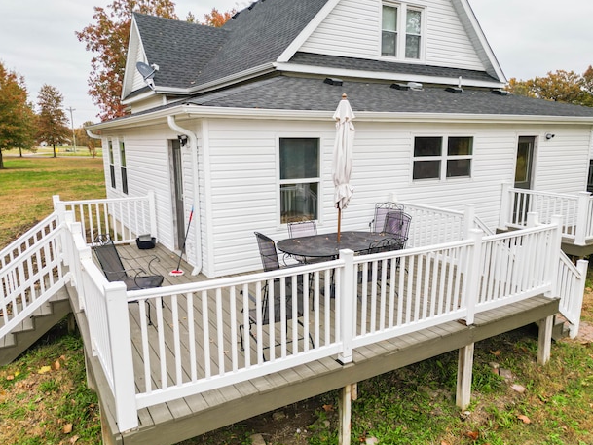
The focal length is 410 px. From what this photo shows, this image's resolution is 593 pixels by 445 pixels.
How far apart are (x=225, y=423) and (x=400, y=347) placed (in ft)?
6.34

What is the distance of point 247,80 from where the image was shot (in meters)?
9.50

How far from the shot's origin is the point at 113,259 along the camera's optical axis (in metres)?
5.55

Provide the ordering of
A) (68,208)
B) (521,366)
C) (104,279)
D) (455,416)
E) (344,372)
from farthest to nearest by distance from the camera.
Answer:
(68,208) → (521,366) → (455,416) → (344,372) → (104,279)

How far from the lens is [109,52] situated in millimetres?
26028

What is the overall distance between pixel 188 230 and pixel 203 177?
1248 millimetres

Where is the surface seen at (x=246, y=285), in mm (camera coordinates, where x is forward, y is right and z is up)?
(3442, -421, -536)

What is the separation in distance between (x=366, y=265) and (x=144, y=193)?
24.0 ft

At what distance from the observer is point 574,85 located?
136ft

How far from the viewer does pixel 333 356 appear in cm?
399

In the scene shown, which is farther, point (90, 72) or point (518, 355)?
point (90, 72)

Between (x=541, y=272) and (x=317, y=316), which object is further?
(x=541, y=272)

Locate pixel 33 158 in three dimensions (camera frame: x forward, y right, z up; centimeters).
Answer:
(5821, -3767, 920)

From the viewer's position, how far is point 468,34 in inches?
439

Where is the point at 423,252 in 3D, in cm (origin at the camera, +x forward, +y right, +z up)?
(425, 132, -32)

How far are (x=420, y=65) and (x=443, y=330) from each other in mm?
8087

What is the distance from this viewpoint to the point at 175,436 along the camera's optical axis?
10.2 feet

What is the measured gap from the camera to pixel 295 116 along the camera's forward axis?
6.47 meters

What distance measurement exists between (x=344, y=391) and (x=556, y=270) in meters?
3.55

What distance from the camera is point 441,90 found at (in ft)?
34.0

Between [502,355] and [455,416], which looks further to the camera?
[502,355]

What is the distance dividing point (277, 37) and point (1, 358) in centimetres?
840

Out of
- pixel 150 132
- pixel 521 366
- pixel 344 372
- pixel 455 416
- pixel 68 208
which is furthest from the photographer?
pixel 68 208
